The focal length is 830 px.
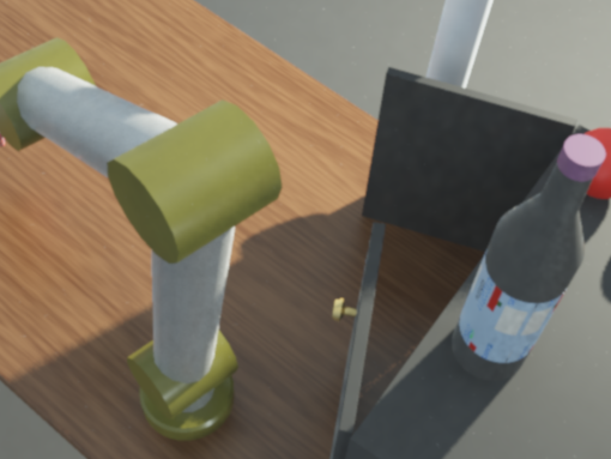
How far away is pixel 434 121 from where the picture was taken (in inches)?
42.58

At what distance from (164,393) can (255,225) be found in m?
0.374

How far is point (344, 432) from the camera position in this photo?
766 mm

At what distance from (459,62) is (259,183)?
1.784 feet

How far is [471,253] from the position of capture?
49.65 inches

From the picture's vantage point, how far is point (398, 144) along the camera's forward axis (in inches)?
44.77

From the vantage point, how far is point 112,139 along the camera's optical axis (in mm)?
697

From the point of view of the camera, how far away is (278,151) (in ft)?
4.466

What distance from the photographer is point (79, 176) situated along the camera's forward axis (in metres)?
1.311

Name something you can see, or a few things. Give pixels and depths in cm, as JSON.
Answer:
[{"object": "bottle", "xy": [527, 269], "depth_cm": 64.9}]

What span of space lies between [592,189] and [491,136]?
0.636 ft

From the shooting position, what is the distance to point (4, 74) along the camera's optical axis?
898 mm

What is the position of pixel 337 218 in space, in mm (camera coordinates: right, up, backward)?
(50, 17, -1288)

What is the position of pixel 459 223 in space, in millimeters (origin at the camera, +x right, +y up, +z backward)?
(231, 9, -1227)
